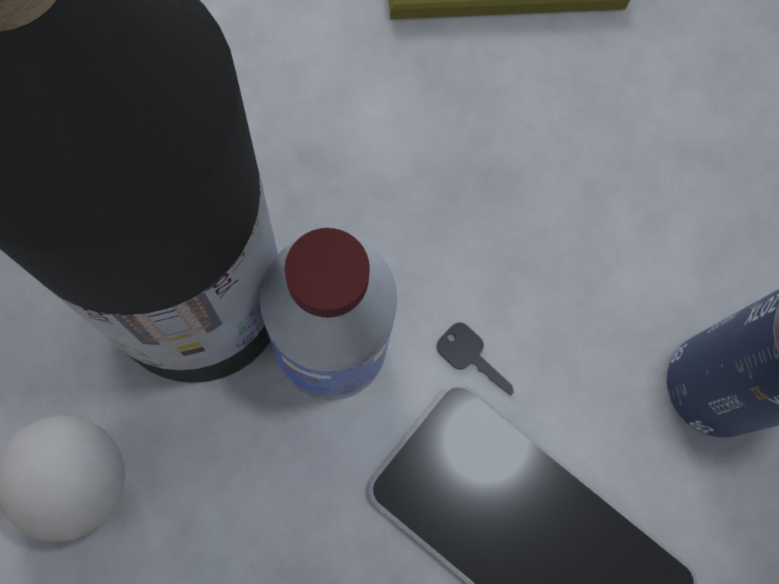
Prompt: Please tell me the depth of the spot at (115,480) as seen from the camera. No need to be exact. Don't use digits.
Response: seventeen inches

Prompt: If I drew a straight line from the spot at (330,233) to the spot at (742,317), how long would it be? No need to be exact. Don't use digits.
Response: seven inches

Prompt: Q: distance between the key at (468,353) and the bottle at (329,312)? No need to be exact. Don't use digits.
Response: six inches

Prompt: How far away from the viewer does the spot at (383,251) sit? No need to be exact. Don't use digits.
Response: twenty inches

Prompt: How far back from the lens is the key at (468,353)? No need to be exact. Don't use digits.
Response: nineteen inches

Prompt: What distance is the bottle at (329,312) from the camera at? No need to be exact. Don't use digits.
Response: fourteen inches

